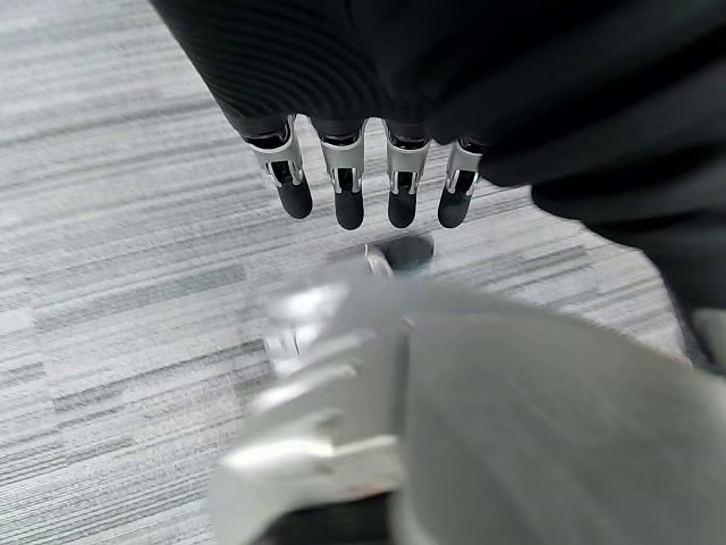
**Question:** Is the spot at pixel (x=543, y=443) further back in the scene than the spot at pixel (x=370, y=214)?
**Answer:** no

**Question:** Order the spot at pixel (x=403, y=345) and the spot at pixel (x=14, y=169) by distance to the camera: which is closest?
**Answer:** spot at pixel (x=403, y=345)

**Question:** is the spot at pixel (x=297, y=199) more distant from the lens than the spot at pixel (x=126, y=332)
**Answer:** no

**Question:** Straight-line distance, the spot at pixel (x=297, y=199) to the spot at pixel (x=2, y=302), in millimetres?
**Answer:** 613

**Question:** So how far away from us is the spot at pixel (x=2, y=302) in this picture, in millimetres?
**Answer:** 512

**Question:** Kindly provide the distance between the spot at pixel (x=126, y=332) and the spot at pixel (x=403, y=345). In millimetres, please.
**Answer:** 513

